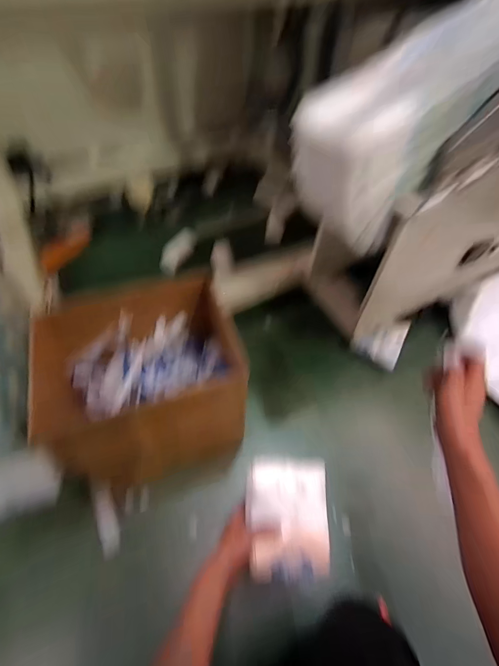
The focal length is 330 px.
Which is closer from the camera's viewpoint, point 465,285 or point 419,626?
point 419,626

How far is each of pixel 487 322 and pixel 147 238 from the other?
4.257 ft

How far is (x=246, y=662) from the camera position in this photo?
2.239ft

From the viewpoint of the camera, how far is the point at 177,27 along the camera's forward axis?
44.88 inches

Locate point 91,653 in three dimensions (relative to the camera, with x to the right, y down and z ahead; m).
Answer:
(-0.304, 0.616, 0.643)

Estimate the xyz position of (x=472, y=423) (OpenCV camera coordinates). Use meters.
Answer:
(0.301, 0.121, 0.450)

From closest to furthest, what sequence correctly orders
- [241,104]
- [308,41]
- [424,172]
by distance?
[424,172] < [308,41] < [241,104]

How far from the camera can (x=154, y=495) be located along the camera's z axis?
813 mm

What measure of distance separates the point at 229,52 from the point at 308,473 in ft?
4.738

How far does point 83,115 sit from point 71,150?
130 millimetres

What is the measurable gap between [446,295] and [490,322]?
0.545 feet

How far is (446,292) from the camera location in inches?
45.66

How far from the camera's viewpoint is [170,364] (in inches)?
30.26

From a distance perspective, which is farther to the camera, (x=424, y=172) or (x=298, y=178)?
(x=298, y=178)

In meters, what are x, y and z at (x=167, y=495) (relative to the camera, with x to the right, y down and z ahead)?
(-0.202, 0.400, 0.823)

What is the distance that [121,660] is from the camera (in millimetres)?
647

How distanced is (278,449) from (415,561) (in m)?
0.391

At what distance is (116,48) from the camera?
114.5 cm

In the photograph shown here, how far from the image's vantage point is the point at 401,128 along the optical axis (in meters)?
0.461

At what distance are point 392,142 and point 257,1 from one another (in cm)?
96.4

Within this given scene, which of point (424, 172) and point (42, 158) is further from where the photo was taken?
point (42, 158)

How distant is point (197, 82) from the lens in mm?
1274

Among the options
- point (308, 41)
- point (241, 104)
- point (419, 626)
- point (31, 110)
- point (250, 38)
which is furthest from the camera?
point (241, 104)
